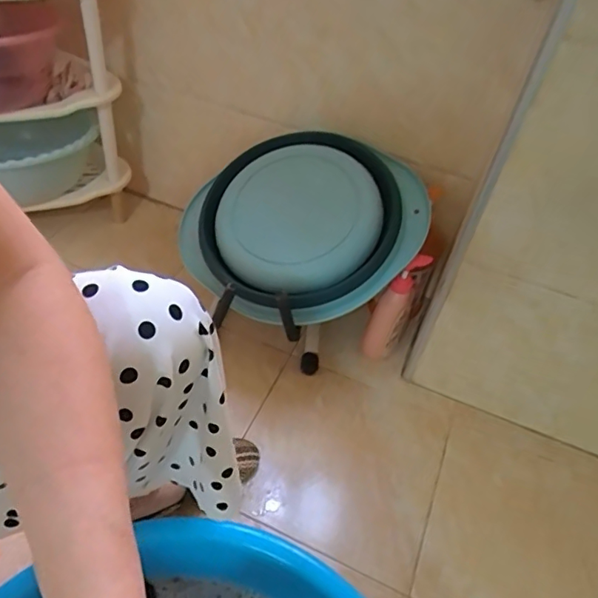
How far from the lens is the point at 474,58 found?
80.2 centimetres

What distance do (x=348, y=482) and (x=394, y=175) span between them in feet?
1.629

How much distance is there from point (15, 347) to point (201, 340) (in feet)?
0.446

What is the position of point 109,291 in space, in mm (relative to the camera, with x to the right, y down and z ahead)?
(-131, -5, 348)

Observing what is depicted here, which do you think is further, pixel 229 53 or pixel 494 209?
pixel 229 53

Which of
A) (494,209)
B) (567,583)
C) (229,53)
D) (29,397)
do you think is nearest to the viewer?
(29,397)

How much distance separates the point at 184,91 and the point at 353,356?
0.618 metres

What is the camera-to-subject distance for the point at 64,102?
942 mm

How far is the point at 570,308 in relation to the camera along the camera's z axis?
0.725 meters

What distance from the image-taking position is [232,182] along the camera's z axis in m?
0.903

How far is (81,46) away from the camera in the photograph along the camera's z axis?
912 mm

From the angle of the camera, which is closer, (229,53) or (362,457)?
(362,457)

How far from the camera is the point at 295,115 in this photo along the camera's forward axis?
37.87 inches

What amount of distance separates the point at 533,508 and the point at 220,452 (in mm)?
581

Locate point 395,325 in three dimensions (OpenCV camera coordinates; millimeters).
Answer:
(169, 46, 917)

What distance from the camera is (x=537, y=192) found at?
2.037 feet

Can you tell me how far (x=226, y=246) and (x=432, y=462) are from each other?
1.569 ft

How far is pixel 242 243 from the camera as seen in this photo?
2.712ft

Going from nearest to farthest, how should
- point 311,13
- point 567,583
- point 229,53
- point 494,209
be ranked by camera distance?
point 494,209
point 567,583
point 311,13
point 229,53

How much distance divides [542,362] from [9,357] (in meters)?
0.751

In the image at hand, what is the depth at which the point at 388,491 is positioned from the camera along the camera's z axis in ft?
2.590

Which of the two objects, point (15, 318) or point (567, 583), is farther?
point (567, 583)

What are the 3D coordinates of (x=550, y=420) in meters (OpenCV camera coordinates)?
(0.403, 0.194, 0.856)
